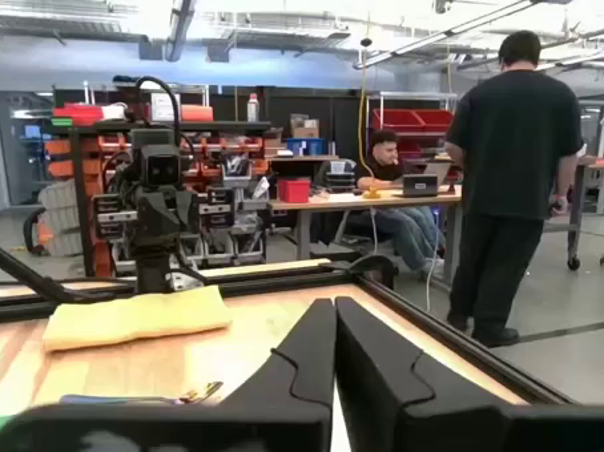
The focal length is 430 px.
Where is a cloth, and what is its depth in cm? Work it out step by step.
Pixel: (117, 321)
Edge pixels: (46, 329), (225, 306)
Span in pixels = sqrt((225 - 46)^2 + (329 - 306)^2) = 180 px
Physical span ≈ 24.4 cm
Distance from the camera = focal length * physical span / span in pixels = 430 * 24.4 / 180 = 58.3 cm
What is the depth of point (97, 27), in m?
4.717
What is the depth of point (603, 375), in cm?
209.4
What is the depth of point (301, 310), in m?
0.697
